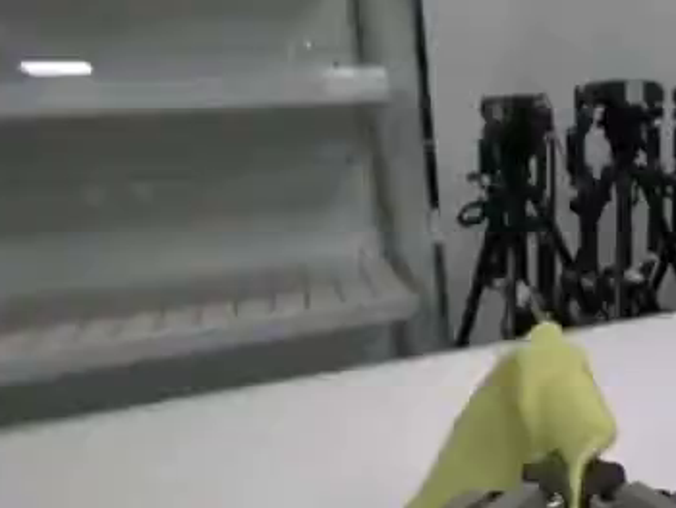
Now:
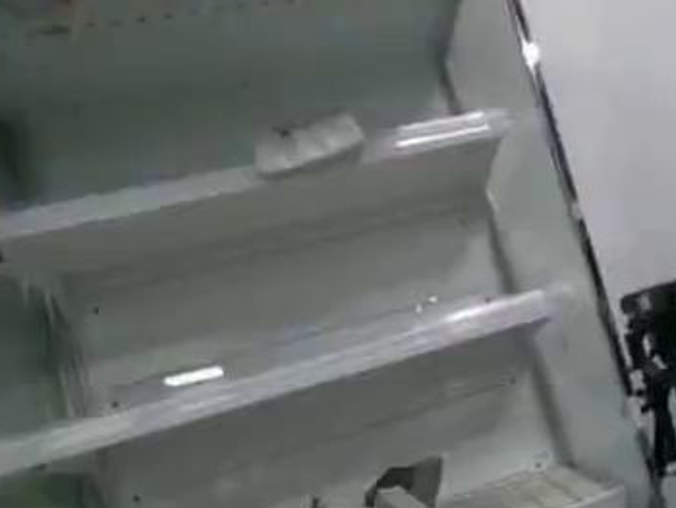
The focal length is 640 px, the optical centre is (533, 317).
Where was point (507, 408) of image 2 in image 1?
[342, 187]
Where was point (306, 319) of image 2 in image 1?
[112, 32]
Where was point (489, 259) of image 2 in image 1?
[345, 14]
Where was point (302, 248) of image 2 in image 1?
out of view
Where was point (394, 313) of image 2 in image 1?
[225, 53]
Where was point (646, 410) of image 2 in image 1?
[473, 222]
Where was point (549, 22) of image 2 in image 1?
out of view
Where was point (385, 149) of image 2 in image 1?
out of view
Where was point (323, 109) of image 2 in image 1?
out of view
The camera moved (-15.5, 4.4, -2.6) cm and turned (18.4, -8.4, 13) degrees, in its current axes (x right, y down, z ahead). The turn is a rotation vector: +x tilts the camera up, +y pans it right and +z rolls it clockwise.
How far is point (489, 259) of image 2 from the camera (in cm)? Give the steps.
Match in image 1: (345, 14)
Lens distortion: small
Corrected for the turn = (345, 14) rotated by (-18.4, 8.4, -13) degrees = (420, 277)
Shift in x = 420 - 489 = -69 px
Pixels from centre = 420 - 533 = -113 px
Depth = (focal length * move right - pixels from centre * move ahead) / shift = (640 * (-15.5) - (-113) * (-2.6)) / (-69) = (-9920 - 293.8) / (-69) = -10213.8 / (-69) = 148.0 cm
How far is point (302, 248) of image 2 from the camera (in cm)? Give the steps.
Match in image 1: out of view, so can't triangulate
Depth ≈ 138.9 cm
